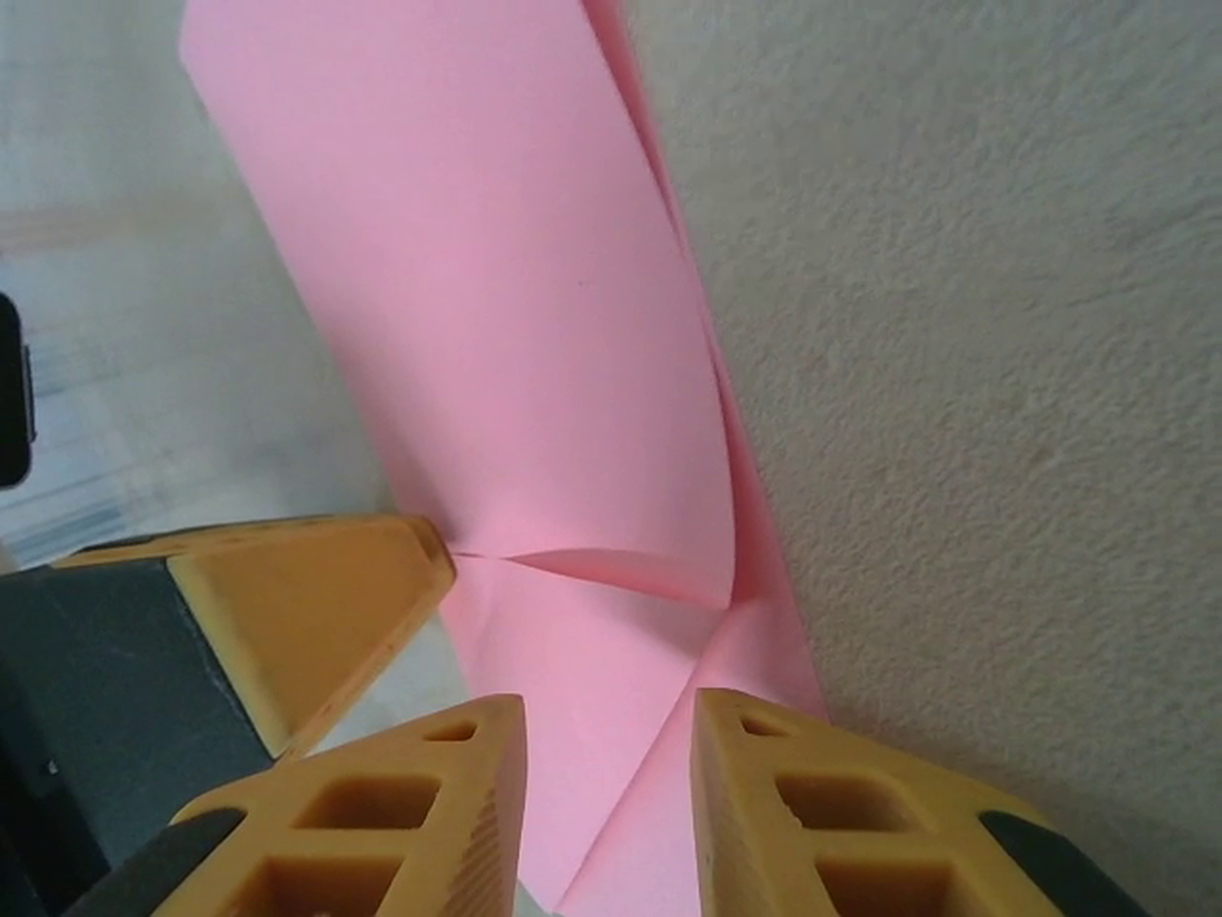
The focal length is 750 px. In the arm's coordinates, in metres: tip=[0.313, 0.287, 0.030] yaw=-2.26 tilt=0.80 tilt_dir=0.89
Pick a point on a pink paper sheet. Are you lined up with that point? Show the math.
Pink paper sheet: pixel (451, 161)
Going straight down, the gripper lands at: (701, 659)
Error right in the image ≈ -0.047 m
Error up in the image ≈ 0.063 m
Image right, in the arm's axes = (cos(yaw), sin(yaw)) = (cos(-2.26), sin(-2.26)) = (-0.636, -0.772)
Image up, in the arm's axes = (-sin(yaw), cos(yaw)) = (0.772, -0.636)
Move = error right · image right + error up · image up = -0.047 · (-0.636, -0.772) + 0.063 · (0.772, -0.636) = (0.079, -0.004) m
Goal = tip + move = (0.313, 0.287) + (0.079, -0.004) = (0.392, 0.283) m
Length of the move = √(0.079² + (-0.004)²) = 0.079 m
Lined up (within 0.02 m)? 0.079 ≥ 0.02, so no
